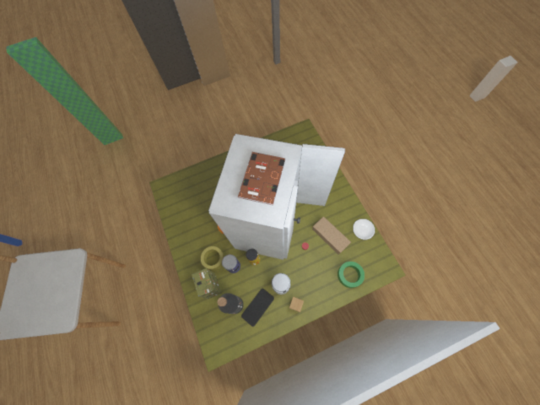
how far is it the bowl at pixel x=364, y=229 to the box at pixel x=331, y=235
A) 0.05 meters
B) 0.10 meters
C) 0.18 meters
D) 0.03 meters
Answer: C
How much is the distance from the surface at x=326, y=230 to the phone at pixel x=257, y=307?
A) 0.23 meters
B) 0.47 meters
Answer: B
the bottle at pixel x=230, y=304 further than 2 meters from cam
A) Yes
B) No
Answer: B
